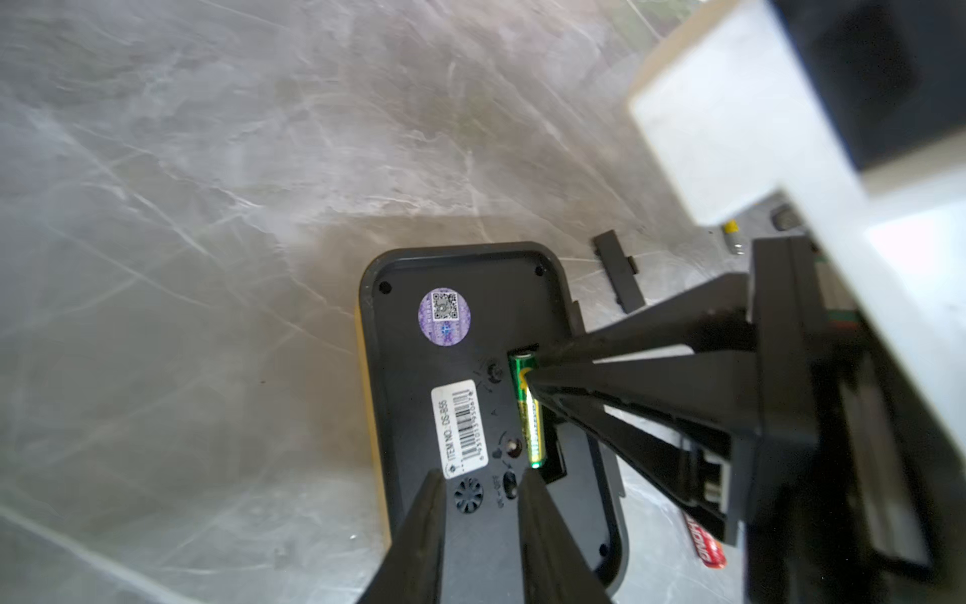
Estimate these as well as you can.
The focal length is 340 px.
Input: How far away along the pointing direction is the black battery cover at pixel (620, 273) from the gripper fingertips? Use a full sentence.
Output: The black battery cover at pixel (620, 273) lies ahead of the gripper tips, along the gripper axis, by 6.2 inches.
Input: How far away along the pointing direction is the green battery at pixel (534, 424) from the gripper fingertips? Use a full sentence.
Output: The green battery at pixel (534, 424) lies ahead of the gripper tips, along the gripper axis, by 1.8 inches.
Input: Identify whether the green battery at pixel (534, 424) is left or right of the gripper in the image. Use a full sentence.
Output: The lateral correction needed for the green battery at pixel (534, 424) is to the right.
Input: how far sideways is the black battery cover at pixel (620, 273) from the tool tip
Use a full sentence.
Output: Taken left-right from the claw, the black battery cover at pixel (620, 273) is located 3.8 inches right.
